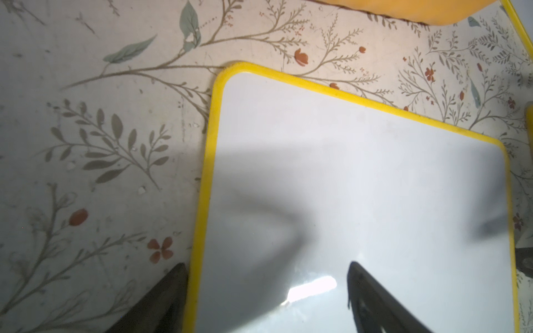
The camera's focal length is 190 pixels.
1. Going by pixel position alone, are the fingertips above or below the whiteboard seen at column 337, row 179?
Below.
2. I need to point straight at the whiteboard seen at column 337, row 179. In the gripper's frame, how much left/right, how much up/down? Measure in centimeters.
Right by 4.9 cm, then up by 2.3 cm.
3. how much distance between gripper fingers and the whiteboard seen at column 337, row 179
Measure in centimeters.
7.2 cm.
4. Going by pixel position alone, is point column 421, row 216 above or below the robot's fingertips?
Above.
